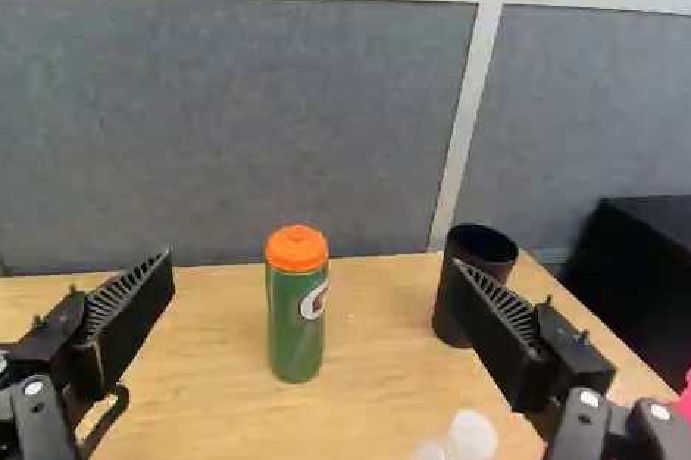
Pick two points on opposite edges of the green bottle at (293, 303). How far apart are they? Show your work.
True size ~ 7.0 cm
Edges: (266, 303), (325, 303)
Size in the image = 325 - 266 = 59 px
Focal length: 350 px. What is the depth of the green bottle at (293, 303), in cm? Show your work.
Distance from the camera = focal length * true size / size in the image = 350 * 7.0 / 59 = 41.5 cm
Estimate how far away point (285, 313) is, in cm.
41.1
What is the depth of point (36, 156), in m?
0.57
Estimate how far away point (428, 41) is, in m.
0.57
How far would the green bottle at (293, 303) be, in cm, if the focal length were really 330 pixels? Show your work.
Distance from the camera = focal length * true size / size in the image = 330 * 7.0 / 59 = 39.2 cm
